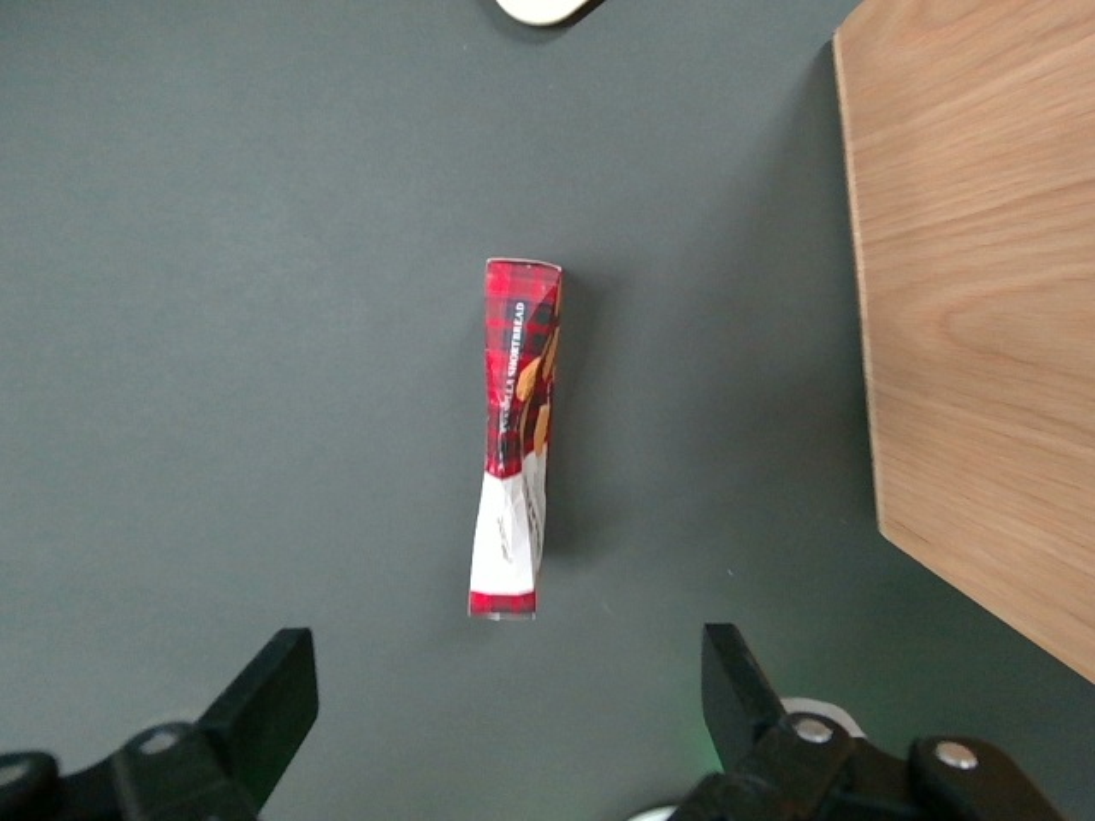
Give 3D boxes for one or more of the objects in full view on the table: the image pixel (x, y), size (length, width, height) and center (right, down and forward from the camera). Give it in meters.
red plaid snack packet: [522, 296]; [0.207, 0.043, 0.113]; [-0.019, 0.012, 0.424] m

